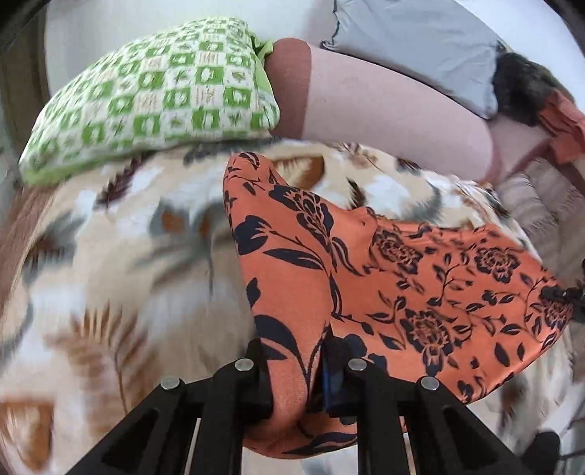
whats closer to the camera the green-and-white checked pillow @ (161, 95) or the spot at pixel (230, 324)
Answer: The spot at pixel (230, 324).
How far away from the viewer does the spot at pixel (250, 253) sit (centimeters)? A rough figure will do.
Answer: 12 cm.
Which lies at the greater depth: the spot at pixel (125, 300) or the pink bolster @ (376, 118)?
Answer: The pink bolster @ (376, 118).
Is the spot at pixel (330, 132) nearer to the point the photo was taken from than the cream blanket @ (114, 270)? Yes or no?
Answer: No.
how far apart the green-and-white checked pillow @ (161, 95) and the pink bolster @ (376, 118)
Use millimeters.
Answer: 449 mm.
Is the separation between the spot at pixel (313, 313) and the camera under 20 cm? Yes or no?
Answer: Yes.
